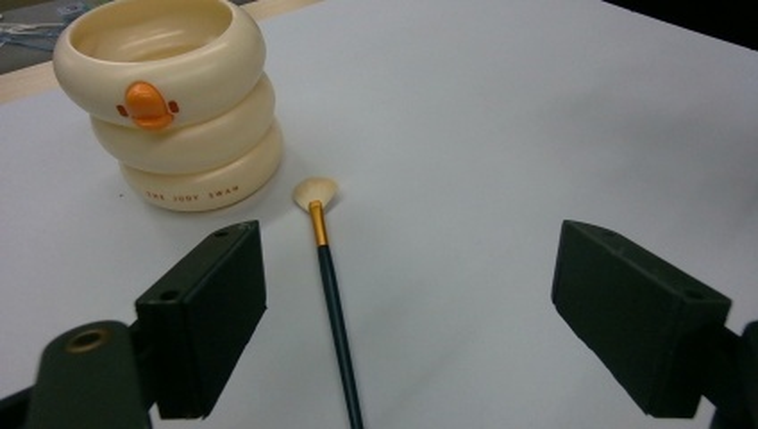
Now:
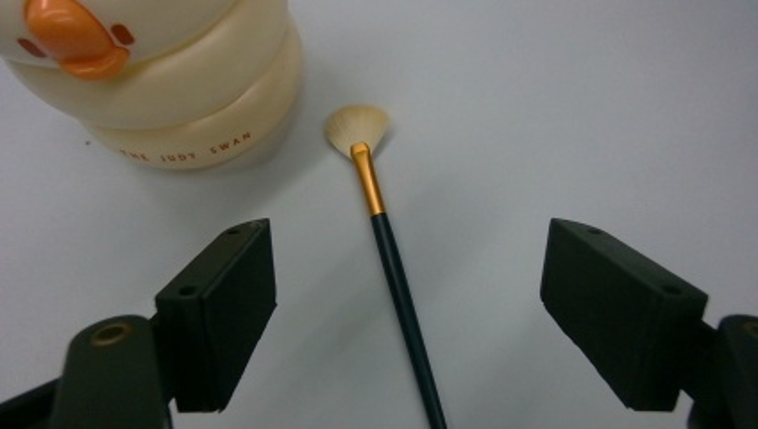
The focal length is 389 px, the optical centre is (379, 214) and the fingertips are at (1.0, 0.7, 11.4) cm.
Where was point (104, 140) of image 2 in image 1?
[135, 185]
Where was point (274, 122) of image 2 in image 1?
[256, 184]
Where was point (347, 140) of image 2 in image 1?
[307, 198]
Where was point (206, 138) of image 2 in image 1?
[208, 186]
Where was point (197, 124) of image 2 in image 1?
[203, 177]
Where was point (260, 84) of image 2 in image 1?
[250, 156]
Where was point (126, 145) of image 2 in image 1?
[150, 188]
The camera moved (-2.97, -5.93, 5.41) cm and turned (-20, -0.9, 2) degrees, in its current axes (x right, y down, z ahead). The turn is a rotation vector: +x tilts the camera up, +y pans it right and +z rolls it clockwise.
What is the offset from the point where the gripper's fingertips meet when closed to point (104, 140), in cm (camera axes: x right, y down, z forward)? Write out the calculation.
Match in image 1: (135, 185)
Lens distortion: small
Without the rotation = (135, 185) rotated by (20, 0.9, -2) degrees = (119, 49)
Parallax in y = 49 − 140 = -91 px
Pixels from centre = 49 − 214 = -165 px
Depth = (focal length × move down − pixels from centre × move ahead) / parallax = (389 × (-5.93) − (-165) × 5.41) / (-91) = (-2306.77 − (-892.65)) / (-91) = -1414.12 / (-91) = 15.5 cm
Right of the camera = (x − centre x) × depth / focal length = (104 − 379) × 15.5 / 389 = -11.0 cm
Down from the camera = (y − centre y) × depth / focal length = (140 − 214) × 15.5 / 389 = -2.9 cm
From the fingertips = (right, down, depth) − fingertips = (-11.0, -2.9, 15.5) − (1.0, 0.7, 11.4) = (-12.0, -3.6, 4.1) cm
Between the fingers? no
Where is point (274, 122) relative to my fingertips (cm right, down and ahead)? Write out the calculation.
Match in image 1: (256, 184)
Lens distortion: small
Without the rotation = (256, 184) rotated by (20, 0.9, -2) degrees = (248, 43)
Parallax in y = 43 − 122 = -79 px
Pixels from centre = 43 − 214 = -171 px
Depth = (focal length × move down − pixels from centre × move ahead) / parallax = (389 × (-5.93) − (-171) × 5.41) / (-79) = (-2306.77 − (-925.11)) / (-79) = -1381.66 / (-79) = 17.5 cm
Right of the camera = (x − centre x) × depth / focal length = (274 − 379) × 17.5 / 389 = -4.7 cm
Down from the camera = (y − centre y) × depth / focal length = (122 − 214) × 17.5 / 389 = -4.1 cm
From the fingertips = (right, down, depth) − fingertips = (-4.7, -4.1, 17.5) − (1.0, 0.7, 11.4) = (-5.7, -4.8, 6.1) cm
Between the fingers? no
